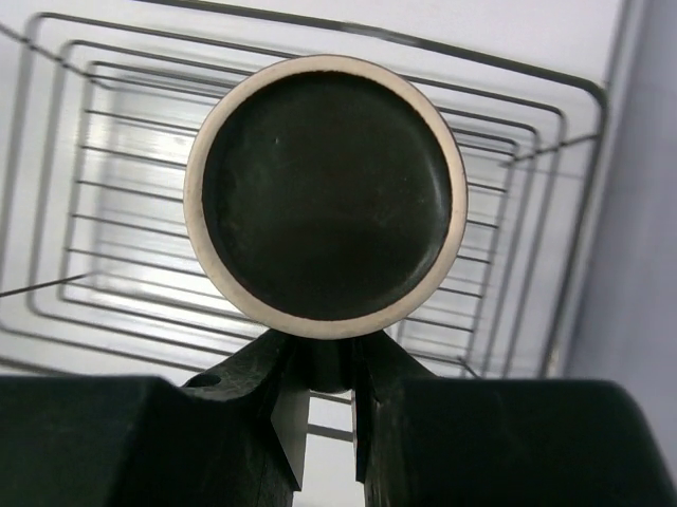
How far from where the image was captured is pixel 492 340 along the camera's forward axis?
36.6 centimetres

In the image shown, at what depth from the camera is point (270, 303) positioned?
79mm

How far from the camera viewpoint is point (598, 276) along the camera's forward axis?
1.245 ft

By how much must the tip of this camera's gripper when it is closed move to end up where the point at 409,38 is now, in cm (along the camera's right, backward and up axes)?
(4.4, -10.4, 14.9)

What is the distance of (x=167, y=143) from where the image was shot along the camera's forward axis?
1.213 ft

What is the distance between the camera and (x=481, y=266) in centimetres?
36.4

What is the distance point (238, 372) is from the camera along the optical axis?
0.08 metres

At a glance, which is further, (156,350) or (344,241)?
(156,350)

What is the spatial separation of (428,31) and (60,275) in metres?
0.40

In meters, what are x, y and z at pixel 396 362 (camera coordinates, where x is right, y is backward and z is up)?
(0.010, -0.086, -0.023)

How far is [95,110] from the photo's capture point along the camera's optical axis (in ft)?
1.22

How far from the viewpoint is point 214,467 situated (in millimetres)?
49

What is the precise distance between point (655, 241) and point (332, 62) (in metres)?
0.35

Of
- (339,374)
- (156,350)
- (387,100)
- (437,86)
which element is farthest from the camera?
(156,350)

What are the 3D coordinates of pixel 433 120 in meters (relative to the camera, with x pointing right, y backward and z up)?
(0.016, -0.077, 0.024)

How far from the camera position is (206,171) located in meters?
0.08

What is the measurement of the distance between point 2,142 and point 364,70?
1.464 ft

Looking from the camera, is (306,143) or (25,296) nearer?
(306,143)

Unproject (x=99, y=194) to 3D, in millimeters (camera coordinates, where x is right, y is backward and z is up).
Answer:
(-226, -378, 52)

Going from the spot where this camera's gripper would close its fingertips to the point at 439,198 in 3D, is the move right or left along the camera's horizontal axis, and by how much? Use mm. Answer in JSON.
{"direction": "right", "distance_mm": 23}

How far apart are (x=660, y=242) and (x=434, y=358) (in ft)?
0.66

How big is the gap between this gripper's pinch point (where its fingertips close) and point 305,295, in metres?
0.07

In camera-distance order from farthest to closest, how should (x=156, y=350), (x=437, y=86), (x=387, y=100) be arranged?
(x=156, y=350) > (x=437, y=86) > (x=387, y=100)

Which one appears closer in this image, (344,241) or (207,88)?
(344,241)

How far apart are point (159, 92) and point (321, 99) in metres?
0.35

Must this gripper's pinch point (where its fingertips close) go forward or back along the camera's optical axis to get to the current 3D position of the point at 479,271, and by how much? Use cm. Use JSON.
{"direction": "forward", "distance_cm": 21.5}

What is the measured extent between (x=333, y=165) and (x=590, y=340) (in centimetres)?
38.8
